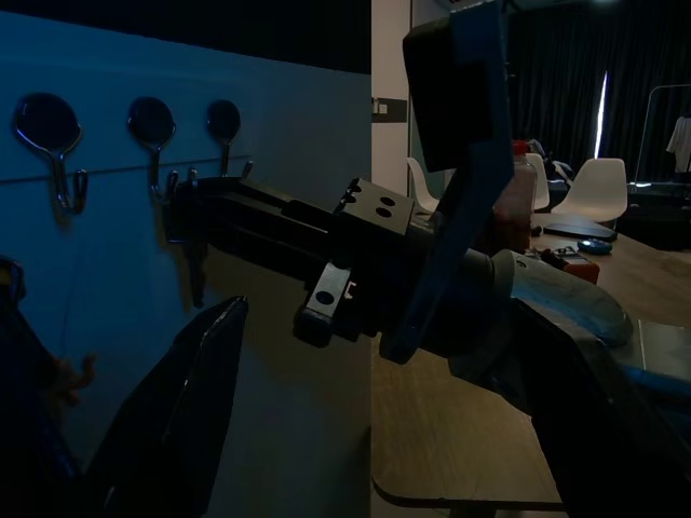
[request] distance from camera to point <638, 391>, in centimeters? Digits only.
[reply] 7.2
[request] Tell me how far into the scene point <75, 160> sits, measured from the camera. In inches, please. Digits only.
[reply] 6.0
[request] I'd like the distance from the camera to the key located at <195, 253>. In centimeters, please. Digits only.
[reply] 20.1
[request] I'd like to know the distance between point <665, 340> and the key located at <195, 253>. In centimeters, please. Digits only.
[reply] 21.2
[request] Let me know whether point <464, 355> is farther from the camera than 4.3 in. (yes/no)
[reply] yes
